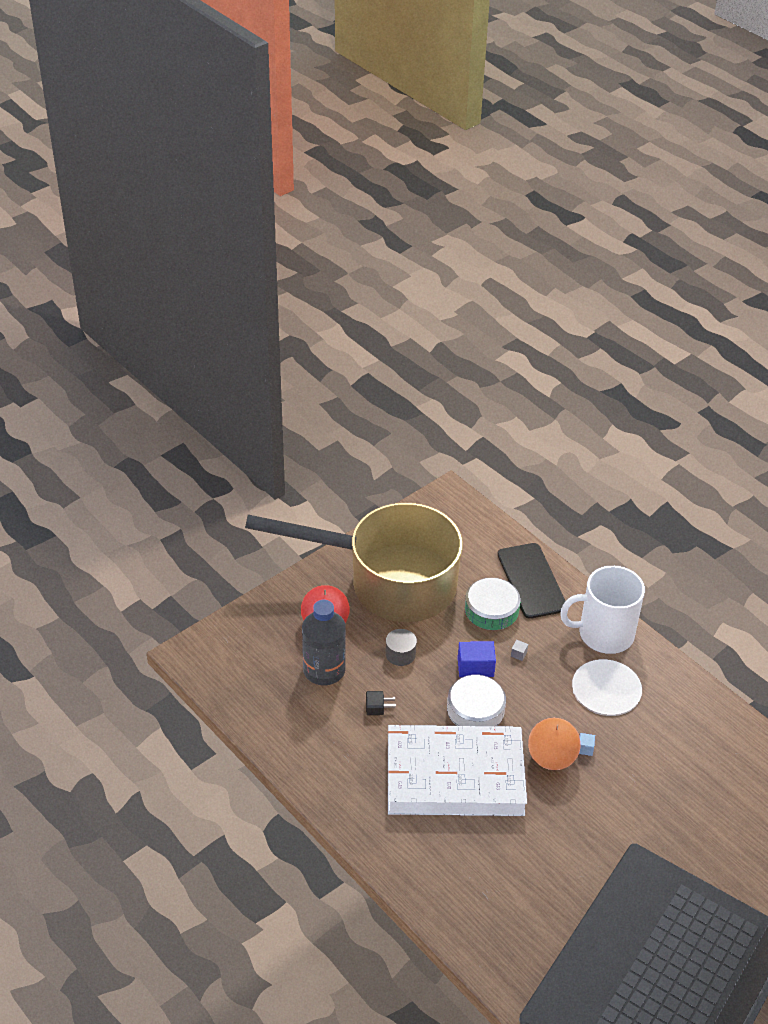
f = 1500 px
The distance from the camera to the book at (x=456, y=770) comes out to 2.1 m.
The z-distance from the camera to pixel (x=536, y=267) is 4.2 m.
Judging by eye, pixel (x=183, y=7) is 2.8 m from the camera.
